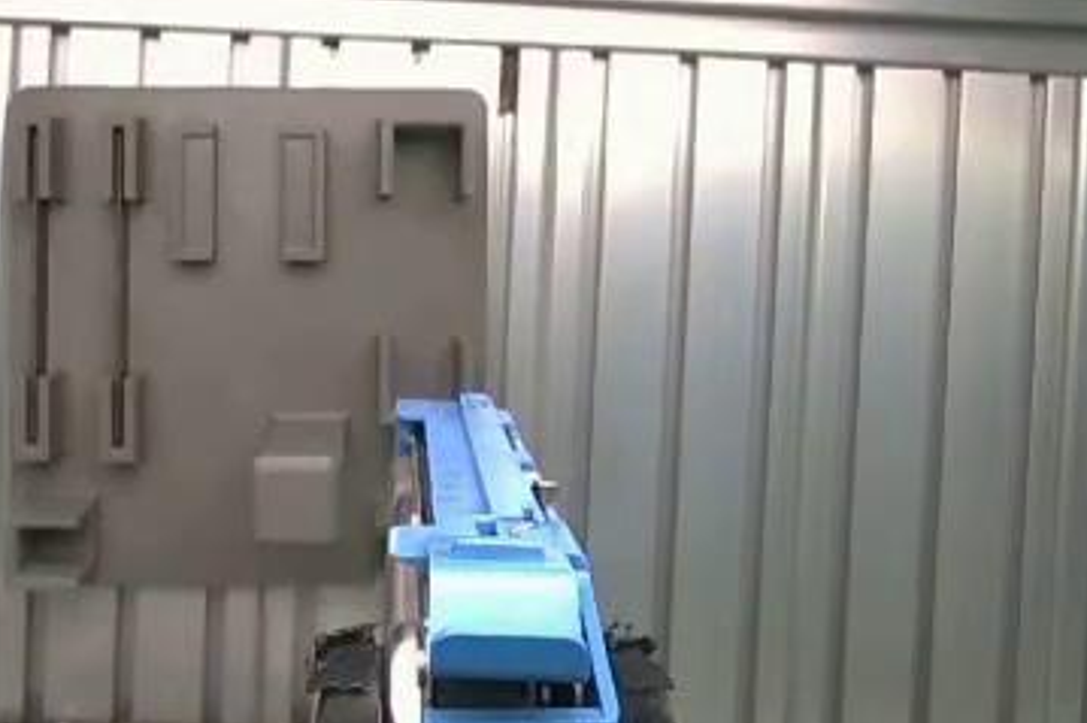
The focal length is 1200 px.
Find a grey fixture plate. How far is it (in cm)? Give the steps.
Location: (252, 367)
Edges: (237, 588), (242, 89)
Apparent size = √((242 - 237)² + (588 - 89)²) = 499 px
True size ≈ 21.8 cm
Distance = focal length · true size / apparent size = 1200 · 21.8 / 499 = 52.4 cm
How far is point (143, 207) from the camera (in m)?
0.518
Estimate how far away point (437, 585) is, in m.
0.137
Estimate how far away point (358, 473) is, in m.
0.525
